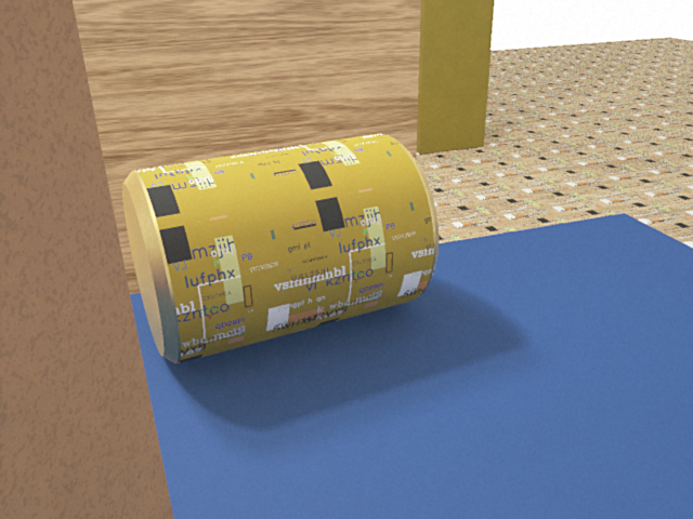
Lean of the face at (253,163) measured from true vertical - 81°
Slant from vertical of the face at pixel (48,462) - 0°
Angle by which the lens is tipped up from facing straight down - 64°
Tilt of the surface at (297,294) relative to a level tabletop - 82°
